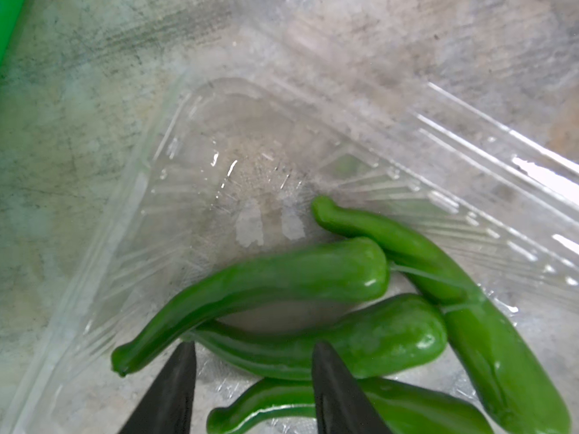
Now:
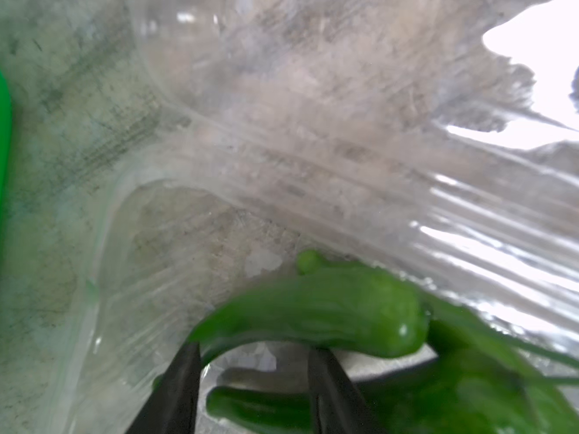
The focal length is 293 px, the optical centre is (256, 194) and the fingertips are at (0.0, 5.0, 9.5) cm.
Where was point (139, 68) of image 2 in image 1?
out of view
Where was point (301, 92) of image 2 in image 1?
[334, 23]
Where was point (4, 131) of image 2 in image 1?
out of view
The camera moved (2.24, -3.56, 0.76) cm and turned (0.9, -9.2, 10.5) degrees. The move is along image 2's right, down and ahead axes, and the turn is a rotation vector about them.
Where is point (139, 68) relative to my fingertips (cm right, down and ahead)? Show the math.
Match in image 1: out of view, so can't triangulate
Estimated depth ≈ 12.2 cm
Right of the camera ≈ -4.9 cm
Down from the camera ≈ -4.9 cm
From the fingertips = (right, down, depth) − fingertips = (-4.9, -4.9, 12.2) − (0.0, 5.0, 9.5) = (-4.9, -9.9, 2.7) cm
If I closed now, would that point be between the fingertips? no
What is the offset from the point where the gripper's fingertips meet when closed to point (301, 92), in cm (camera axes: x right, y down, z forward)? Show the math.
Match in image 1: (334, 23)
Lens distortion: small
Corrected for the turn = (334, 23) rotated by (-0.9, 9.2, -10.5) degrees = (351, 5)
Disparity in y = 5 − 92 = -87 px
Pixels from centre = 5 − 194 = -189 px
Depth = (focal length × move down − pixels from centre × move ahead) ÷ disparity = (293 × (-3.56) − (-189) × 0.76) ÷ (-87) = (-1043.08 − (-143.64)) ÷ (-87) = -899.44 ÷ (-87) = 10.3 cm
Right of the camera ≈ 1.6 cm
Down from the camera ≈ -3.4 cm
From the fingertips = (right, down, depth) − fingertips = (1.6, -3.4, 10.3) − (0.0, 5.0, 9.5) = (1.6, -8.4, 0.8) cm
If I closed now, would that point be between the fingertips? no
